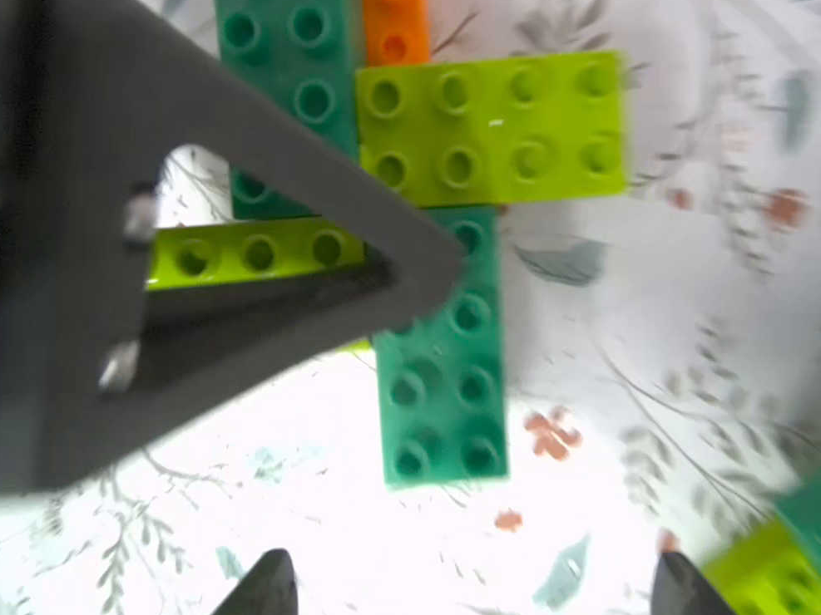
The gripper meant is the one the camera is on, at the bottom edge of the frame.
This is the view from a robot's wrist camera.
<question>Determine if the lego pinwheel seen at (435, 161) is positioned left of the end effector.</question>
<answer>Yep.</answer>
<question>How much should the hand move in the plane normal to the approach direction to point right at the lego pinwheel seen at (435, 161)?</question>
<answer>Go 0.4 in left and 2.0 in up.</answer>
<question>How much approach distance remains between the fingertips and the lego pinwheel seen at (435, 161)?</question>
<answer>It's 2.6 in.</answer>
